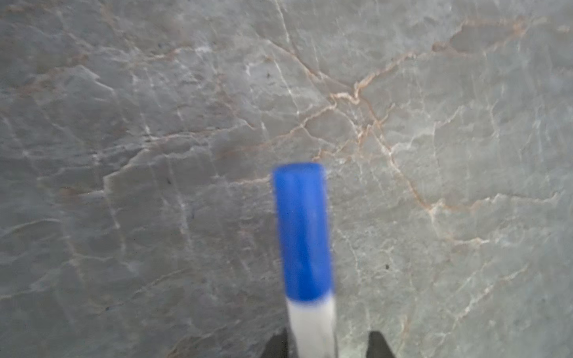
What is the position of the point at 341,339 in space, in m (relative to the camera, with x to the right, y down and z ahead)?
(0.025, 0.067, 0.112)

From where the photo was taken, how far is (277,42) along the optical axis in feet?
0.40

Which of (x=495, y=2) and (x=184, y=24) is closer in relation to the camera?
(x=184, y=24)

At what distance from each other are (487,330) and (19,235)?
0.669 feet

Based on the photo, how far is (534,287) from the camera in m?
0.14

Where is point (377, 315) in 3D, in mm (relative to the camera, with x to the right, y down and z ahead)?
(42, 59, 116)

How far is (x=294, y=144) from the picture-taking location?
0.12 metres

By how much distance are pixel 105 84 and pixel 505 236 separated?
7.82 inches

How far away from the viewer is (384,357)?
7.6 cm

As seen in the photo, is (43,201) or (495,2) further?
(495,2)

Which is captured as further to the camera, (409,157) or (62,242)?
(409,157)

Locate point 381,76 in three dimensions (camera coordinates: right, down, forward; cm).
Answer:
(4.7, -4.7, 13.0)

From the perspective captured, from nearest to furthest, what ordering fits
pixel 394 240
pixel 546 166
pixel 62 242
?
pixel 62 242 < pixel 394 240 < pixel 546 166

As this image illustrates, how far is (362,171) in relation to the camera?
12.2 cm

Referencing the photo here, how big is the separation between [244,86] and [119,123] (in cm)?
4.7

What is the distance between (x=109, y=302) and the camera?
0.10 meters

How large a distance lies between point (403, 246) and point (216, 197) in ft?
0.29

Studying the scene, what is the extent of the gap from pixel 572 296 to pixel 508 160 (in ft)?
0.30

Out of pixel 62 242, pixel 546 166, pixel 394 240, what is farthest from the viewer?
pixel 546 166

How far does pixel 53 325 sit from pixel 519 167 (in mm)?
224

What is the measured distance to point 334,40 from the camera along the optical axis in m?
0.13

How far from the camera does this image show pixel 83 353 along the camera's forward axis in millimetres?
96

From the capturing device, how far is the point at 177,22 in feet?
0.38
